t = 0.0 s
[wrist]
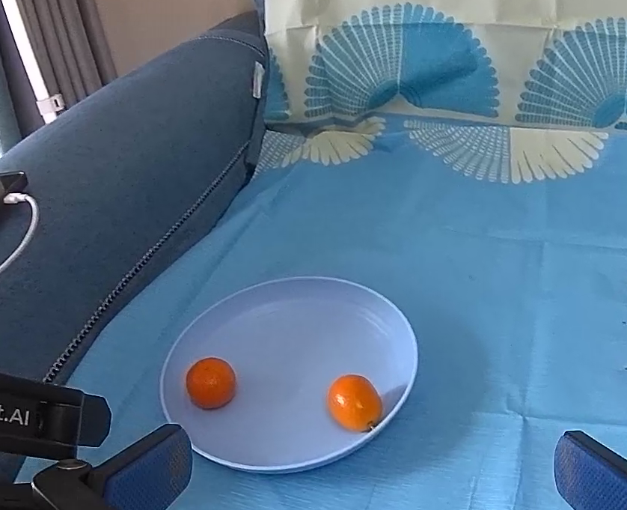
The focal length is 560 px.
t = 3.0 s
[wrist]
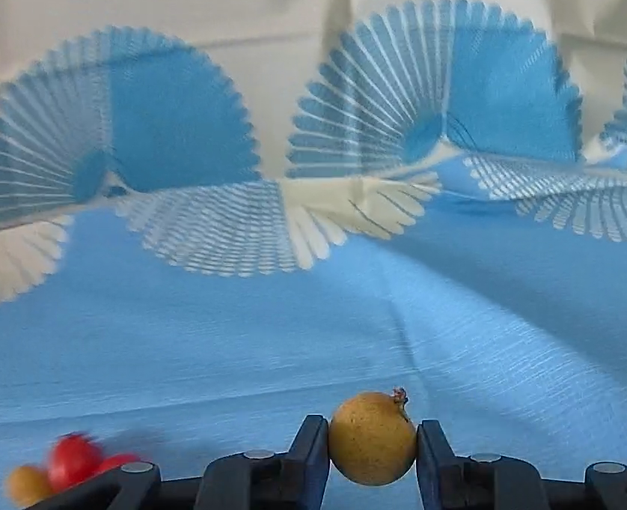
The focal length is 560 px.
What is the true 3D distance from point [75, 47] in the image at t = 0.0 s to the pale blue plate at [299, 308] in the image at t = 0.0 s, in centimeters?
Roughly 86.0 cm.
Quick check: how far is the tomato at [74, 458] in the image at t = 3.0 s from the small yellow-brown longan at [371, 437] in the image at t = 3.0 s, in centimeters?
Roughly 19.9 cm in a straight line.
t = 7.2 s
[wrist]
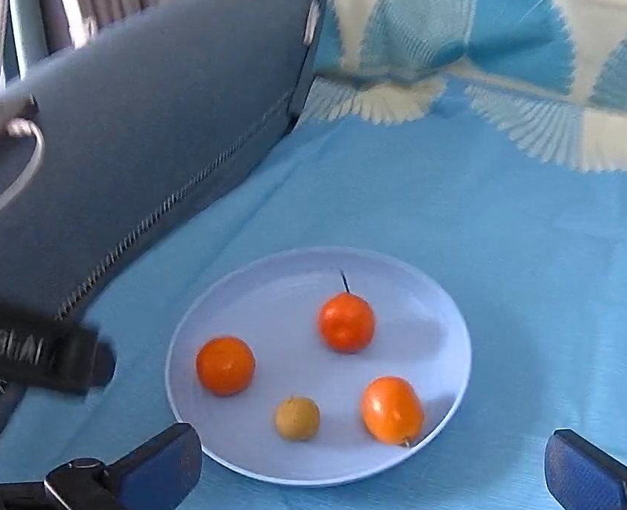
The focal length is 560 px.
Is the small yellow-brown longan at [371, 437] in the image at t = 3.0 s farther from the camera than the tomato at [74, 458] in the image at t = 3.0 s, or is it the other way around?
The tomato is the farther one.
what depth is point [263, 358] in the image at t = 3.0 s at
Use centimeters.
Close to 32.4 cm.
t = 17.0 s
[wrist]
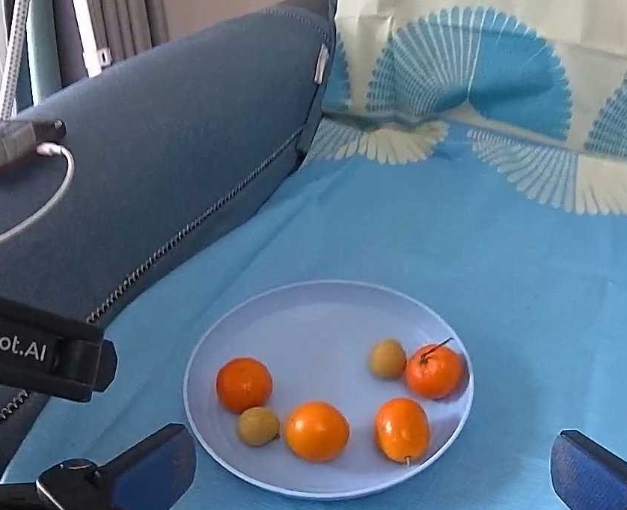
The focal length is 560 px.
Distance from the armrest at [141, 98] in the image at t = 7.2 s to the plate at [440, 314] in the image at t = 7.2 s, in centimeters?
About 31.3 cm, straight-line.
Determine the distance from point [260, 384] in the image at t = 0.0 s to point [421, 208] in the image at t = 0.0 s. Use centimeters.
Just about 28.0 cm.
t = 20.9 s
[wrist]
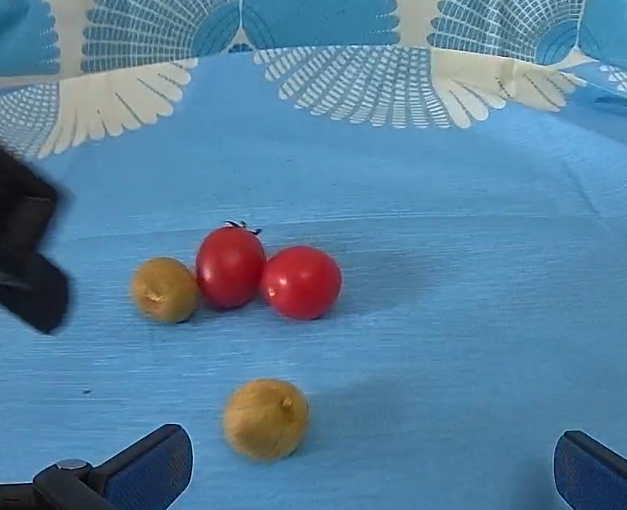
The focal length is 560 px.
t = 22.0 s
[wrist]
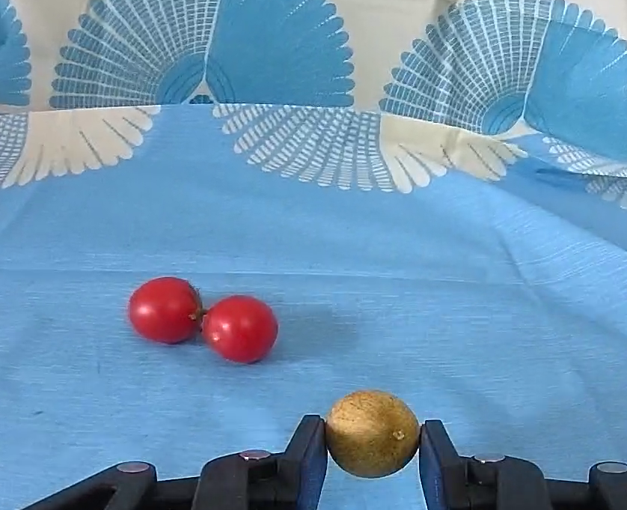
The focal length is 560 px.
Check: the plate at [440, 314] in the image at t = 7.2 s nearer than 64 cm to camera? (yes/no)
Yes
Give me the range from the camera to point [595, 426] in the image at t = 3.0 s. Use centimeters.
Depth: 23.6 cm.
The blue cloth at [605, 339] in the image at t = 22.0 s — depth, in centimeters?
26.3 cm or so.
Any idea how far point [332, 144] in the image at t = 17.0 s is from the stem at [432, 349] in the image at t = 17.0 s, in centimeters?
Around 41.4 cm, point to point.
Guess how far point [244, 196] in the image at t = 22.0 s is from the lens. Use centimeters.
That's 37.6 cm.
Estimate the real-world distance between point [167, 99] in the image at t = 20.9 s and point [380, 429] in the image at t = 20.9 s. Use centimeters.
Best guess: 32.3 cm.
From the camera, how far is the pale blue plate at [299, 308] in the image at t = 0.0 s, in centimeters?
Looks like 48.5 cm.
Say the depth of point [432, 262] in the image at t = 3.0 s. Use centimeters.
About 35.9 cm from the camera.
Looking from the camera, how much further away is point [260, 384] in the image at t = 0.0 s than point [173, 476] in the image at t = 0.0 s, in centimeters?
I'd say 31.1 cm.
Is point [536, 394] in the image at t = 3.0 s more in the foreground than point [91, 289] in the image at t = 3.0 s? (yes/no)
Yes
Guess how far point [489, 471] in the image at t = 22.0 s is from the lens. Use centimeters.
9.2 cm from the camera.
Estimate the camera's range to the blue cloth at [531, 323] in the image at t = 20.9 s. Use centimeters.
Depth: 21.1 cm.
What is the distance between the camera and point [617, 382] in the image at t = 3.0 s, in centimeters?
23.8 cm from the camera.
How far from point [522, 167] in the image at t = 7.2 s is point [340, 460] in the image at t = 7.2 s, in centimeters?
About 36.6 cm.
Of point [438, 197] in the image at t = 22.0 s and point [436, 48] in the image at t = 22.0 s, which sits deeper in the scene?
The more distant is point [436, 48] in the image at t = 22.0 s.
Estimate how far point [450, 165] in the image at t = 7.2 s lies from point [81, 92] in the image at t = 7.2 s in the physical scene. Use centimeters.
Around 35.9 cm.
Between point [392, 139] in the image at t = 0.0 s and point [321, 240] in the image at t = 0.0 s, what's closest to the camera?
That would be point [321, 240] in the image at t = 0.0 s.
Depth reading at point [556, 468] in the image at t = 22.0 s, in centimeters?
About 19.1 cm.
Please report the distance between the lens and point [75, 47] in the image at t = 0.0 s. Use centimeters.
Close to 102.0 cm.
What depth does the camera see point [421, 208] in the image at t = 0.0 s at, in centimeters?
It's 60.1 cm away.
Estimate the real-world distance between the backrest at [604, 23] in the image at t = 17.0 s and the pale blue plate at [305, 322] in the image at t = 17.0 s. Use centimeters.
About 49.9 cm apart.
